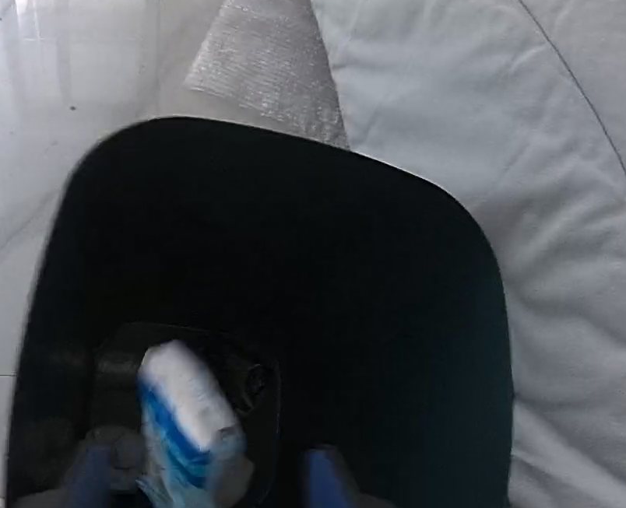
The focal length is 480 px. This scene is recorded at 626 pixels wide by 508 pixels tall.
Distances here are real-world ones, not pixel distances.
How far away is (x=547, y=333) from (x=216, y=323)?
27.9 centimetres

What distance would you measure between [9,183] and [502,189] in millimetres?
456

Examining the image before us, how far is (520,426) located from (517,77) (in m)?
0.177

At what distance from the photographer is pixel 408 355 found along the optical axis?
296 mm

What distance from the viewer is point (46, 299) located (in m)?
0.155

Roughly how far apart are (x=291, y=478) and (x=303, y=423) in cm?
5.2

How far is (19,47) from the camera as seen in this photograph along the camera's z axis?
497 millimetres

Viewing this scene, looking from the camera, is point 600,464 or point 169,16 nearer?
point 600,464

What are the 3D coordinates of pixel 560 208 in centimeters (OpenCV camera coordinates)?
(12.0, -2.6, 20.9)

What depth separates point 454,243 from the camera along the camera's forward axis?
255 mm

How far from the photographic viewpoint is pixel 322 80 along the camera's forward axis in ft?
2.153

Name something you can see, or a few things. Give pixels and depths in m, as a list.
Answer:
- dark teal trash bin [460,254]: 0.256 m
- bed [561,129]: 0.209 m

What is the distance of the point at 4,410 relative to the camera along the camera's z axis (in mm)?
349

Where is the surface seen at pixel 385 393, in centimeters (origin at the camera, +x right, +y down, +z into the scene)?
(5.1, 9.2, 31.3)

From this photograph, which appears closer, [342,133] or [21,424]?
[21,424]

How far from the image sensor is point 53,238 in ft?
0.515

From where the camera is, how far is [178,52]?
1.920 ft

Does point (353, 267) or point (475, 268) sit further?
point (353, 267)
